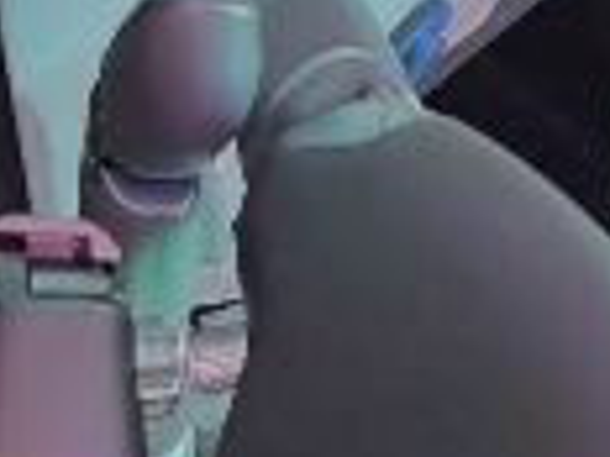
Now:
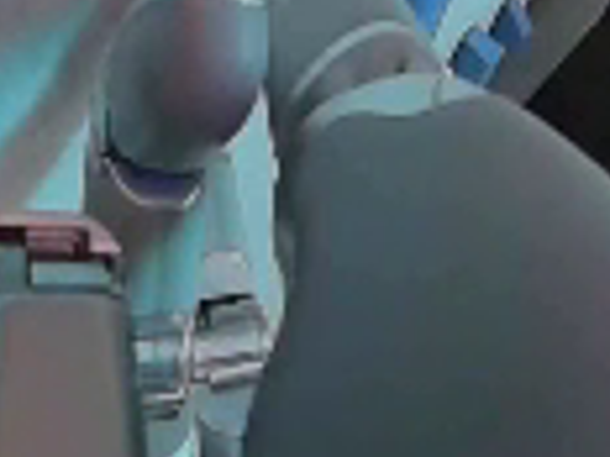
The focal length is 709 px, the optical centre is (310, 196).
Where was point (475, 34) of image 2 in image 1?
out of view
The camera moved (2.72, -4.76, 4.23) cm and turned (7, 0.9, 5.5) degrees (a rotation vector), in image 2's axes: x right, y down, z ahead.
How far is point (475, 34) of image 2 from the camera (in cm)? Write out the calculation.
Match in image 1: out of view, so can't triangulate
Depth by eye ≈ 30.4 cm
